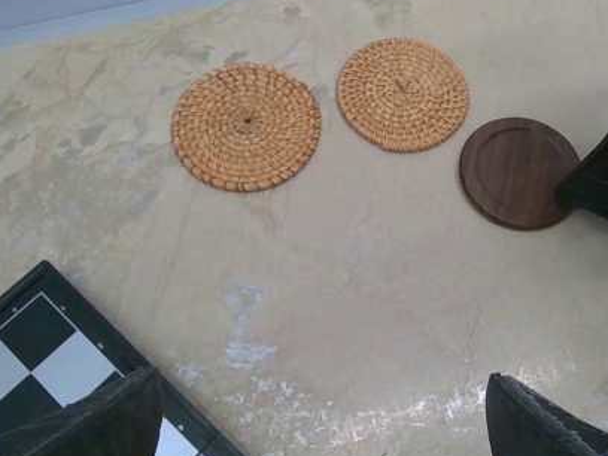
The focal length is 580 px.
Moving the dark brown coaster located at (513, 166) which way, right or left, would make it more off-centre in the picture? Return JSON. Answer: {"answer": "right"}
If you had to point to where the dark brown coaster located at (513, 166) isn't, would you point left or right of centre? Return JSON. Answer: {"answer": "left"}
